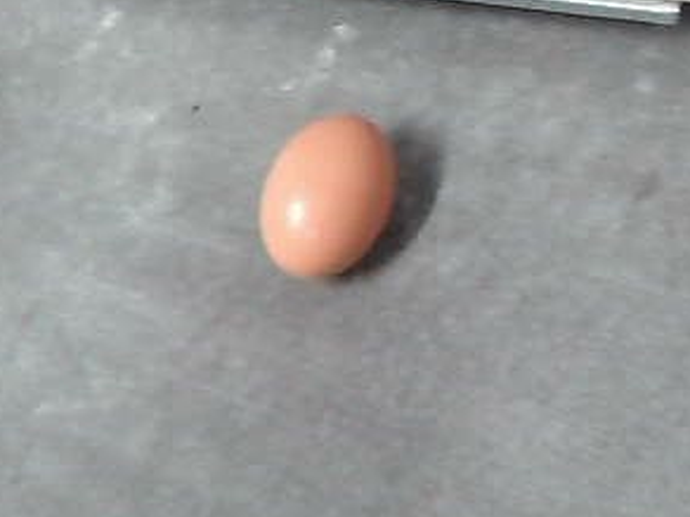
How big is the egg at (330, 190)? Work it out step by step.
Physical span: about 5.7 cm
Opposite edges: (302, 275), (355, 116)
Span in the image = sqrt((355 - 302)^2 + (275 - 116)^2) = 168 px
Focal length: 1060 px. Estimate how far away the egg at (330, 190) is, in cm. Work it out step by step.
Distance = focal length * physical span / span in the image = 1060 * 5.7 / 168 = 36.0 cm
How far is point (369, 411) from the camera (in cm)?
34.9
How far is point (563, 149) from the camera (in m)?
0.360
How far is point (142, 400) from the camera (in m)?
0.388
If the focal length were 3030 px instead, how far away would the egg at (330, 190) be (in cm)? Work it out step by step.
Distance = focal length * physical span / span in the image = 3030 * 5.7 / 168 = 102.8 cm
